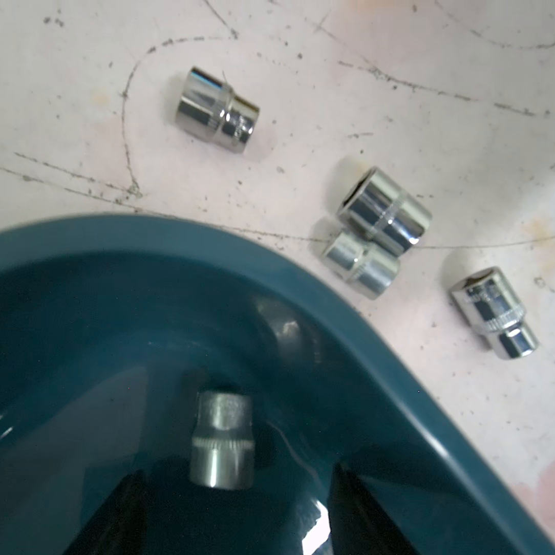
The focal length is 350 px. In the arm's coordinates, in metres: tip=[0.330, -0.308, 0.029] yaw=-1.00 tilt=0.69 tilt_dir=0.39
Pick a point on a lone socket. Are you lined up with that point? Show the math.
Lone socket: pixel (222, 444)
Where the gripper would land if lowered vertically: (239, 494)
Gap right in the image ≈ -0.005 m
Gap up in the image ≈ 0.013 m
Image right, in the arm's axes = (cos(yaw), sin(yaw)) = (cos(-1.00), sin(-1.00)) = (0.540, -0.841)
Image up, in the arm's axes = (-sin(yaw), cos(yaw)) = (0.841, 0.540)
Move = gap right * image right + gap up * image up = -0.005 * (0.540, -0.841) + 0.013 * (0.841, 0.540) = (0.008, 0.011) m
Target = tip + move = (0.330, -0.308) + (0.008, 0.011) = (0.338, -0.297) m
Distance to move = sqrt(0.008^2 + 0.011^2) = 0.014 m
Lined up (within 0.02 m)? 0.014 < 0.02, so yes
